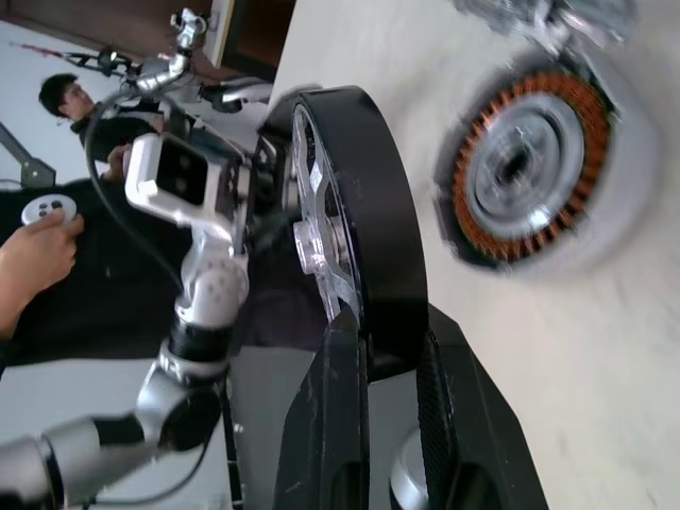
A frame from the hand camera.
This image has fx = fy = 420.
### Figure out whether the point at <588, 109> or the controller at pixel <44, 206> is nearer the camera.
The point at <588, 109>

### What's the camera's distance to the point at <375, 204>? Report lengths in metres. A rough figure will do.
About 0.08 m

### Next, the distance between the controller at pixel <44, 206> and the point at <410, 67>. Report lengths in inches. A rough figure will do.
About 29 in

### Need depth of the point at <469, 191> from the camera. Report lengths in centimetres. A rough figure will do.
About 22 cm

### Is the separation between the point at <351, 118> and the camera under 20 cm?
Yes

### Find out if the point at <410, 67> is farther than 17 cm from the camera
Yes

